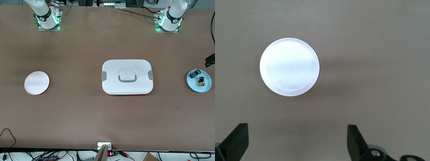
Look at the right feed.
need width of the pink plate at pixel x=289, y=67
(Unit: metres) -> 0.187 metres
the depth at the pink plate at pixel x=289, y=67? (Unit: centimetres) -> 54.2 centimetres
